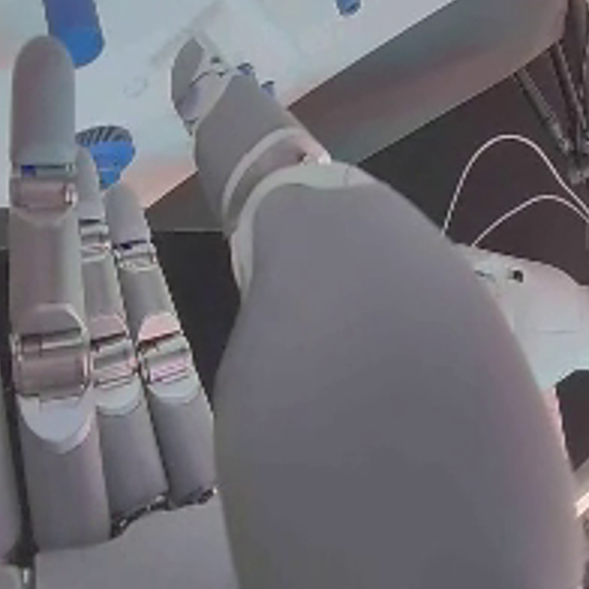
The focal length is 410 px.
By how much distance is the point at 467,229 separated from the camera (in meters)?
0.713

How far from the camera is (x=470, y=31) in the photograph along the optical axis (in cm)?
37.7

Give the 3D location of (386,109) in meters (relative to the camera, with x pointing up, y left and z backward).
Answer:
(0.193, -0.125, -0.509)

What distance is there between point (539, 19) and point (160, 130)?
48.7 cm

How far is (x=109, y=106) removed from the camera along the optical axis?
21.6 cm

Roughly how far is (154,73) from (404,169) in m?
0.588

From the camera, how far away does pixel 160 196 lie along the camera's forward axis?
0.409 metres

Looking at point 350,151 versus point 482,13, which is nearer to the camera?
point 482,13

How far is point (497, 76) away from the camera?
596 millimetres

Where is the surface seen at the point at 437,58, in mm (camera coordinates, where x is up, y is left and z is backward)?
(207, -165, -411)

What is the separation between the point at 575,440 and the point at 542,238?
746 mm

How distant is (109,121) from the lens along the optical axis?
9.09 inches

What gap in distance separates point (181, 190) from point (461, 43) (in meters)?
0.340

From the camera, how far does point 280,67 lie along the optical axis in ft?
0.890

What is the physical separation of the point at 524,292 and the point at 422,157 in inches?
15.08

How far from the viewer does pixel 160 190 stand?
0.391 metres

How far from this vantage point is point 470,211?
70.9 cm

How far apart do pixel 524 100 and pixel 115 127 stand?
0.732m

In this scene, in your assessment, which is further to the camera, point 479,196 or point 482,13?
point 479,196

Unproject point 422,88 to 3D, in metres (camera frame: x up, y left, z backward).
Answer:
(0.211, -0.171, -0.490)
